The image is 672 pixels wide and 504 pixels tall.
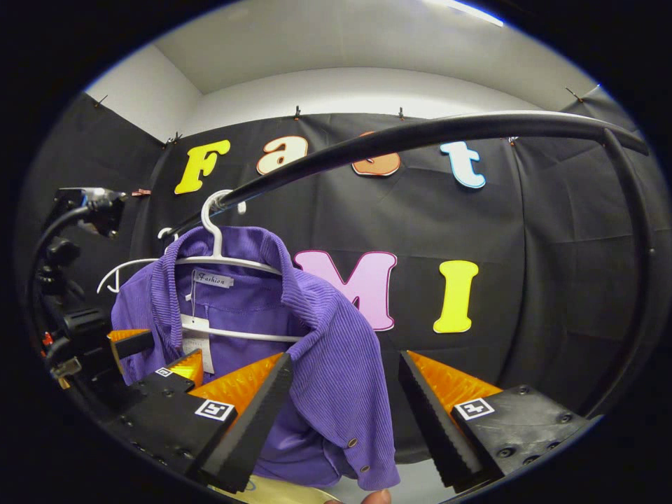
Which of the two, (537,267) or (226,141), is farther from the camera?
(226,141)

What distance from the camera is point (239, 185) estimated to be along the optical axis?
82.7cm

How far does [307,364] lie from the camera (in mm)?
207

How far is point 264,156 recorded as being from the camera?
847 millimetres

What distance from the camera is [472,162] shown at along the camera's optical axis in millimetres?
795

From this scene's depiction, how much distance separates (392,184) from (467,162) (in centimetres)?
39.4

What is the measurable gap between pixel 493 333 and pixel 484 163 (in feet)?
2.739

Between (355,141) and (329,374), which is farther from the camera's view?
(329,374)

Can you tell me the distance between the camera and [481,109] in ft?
3.300

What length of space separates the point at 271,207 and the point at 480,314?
89.6 cm

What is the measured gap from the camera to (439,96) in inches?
41.75

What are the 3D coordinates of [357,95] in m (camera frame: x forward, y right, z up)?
(1.127, 0.124, 1.158)

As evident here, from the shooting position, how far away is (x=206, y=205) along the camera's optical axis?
245 millimetres

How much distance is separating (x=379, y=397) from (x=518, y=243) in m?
0.886

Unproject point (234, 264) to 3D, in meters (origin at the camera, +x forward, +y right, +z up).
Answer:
(0.236, -0.114, -0.016)

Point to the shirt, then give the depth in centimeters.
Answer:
[315,350], 21.2 centimeters

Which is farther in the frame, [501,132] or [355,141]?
[355,141]

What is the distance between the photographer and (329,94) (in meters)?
1.145
